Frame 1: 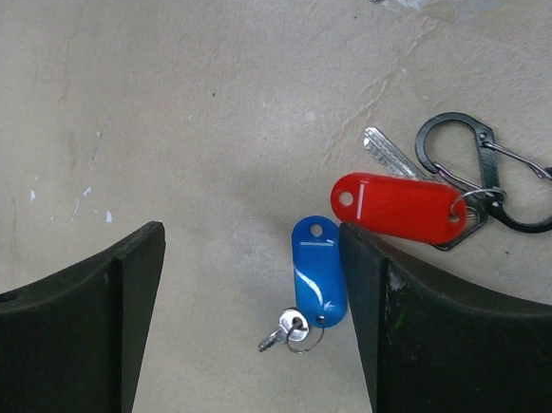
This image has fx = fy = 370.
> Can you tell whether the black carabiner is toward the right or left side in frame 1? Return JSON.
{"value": "right"}
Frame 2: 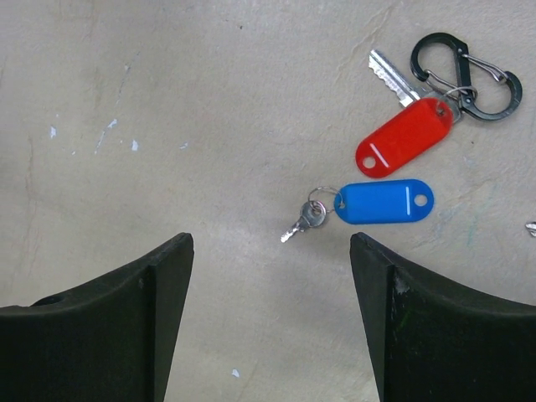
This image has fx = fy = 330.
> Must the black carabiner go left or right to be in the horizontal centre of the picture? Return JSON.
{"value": "left"}
